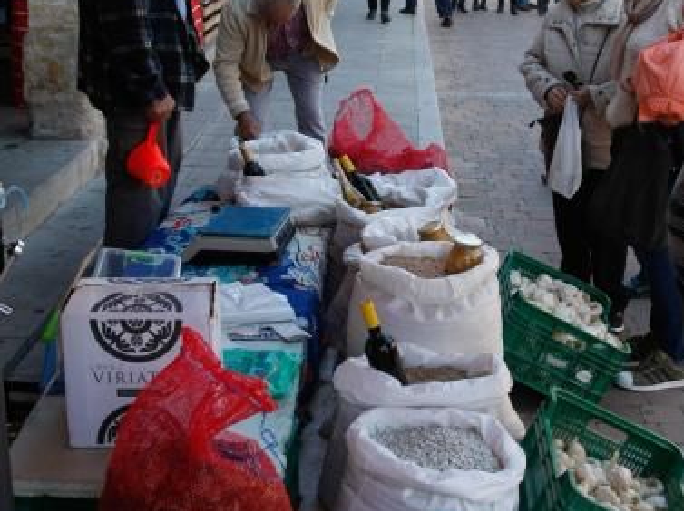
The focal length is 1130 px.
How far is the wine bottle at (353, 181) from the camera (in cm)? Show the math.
Opposite edges: (342, 157), (370, 213)
True size ~ 26.5 cm
Size in the image = sqrt((370 - 342)**2 + (213 - 157)**2) = 63 px
Distance = focal length * true size / size in the image = 1130 * 26.5 / 63 = 475.3 cm
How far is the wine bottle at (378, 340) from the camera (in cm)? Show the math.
Opposite edges: (369, 299), (400, 382)
True size ~ 26.3 cm
Size in the image = sqrt((400 - 369)**2 + (382 - 299)**2) = 89 px
Distance = focal length * true size / size in the image = 1130 * 26.3 / 89 = 333.9 cm
